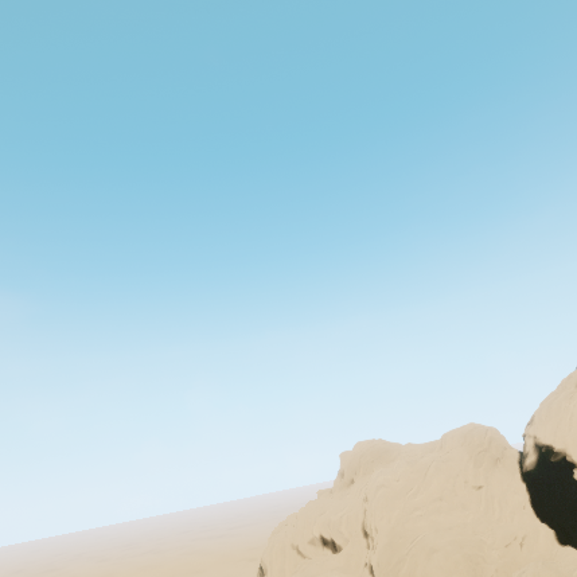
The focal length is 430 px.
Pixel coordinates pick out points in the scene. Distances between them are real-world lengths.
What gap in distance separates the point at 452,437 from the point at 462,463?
518 cm

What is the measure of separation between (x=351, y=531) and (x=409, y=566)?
39.7 ft

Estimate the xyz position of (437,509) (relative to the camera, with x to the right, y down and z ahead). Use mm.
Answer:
(18232, 27045, 50829)

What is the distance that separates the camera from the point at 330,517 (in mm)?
55547

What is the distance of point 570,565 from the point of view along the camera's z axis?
137 feet

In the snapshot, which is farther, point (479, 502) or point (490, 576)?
point (479, 502)

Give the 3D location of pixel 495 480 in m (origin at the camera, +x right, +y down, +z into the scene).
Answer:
(26.03, 24.33, 52.40)

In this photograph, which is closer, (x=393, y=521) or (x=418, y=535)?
(x=418, y=535)

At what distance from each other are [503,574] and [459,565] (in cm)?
625

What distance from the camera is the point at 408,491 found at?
54.3 metres

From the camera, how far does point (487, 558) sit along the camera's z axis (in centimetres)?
4502

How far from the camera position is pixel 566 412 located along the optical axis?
48.9 metres

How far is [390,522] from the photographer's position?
50228mm

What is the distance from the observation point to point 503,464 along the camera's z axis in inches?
2134

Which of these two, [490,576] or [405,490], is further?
[405,490]

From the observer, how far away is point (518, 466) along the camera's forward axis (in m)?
53.8

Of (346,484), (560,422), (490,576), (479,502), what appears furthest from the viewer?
(346,484)

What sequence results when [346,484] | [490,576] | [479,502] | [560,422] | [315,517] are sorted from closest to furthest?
[490,576], [560,422], [479,502], [315,517], [346,484]

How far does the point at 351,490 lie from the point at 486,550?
20068 mm

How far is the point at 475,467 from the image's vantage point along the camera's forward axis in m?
55.0

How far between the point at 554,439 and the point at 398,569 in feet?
74.6

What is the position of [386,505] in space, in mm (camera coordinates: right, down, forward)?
(12223, 27002, 51822)

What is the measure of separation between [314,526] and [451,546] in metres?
18.5
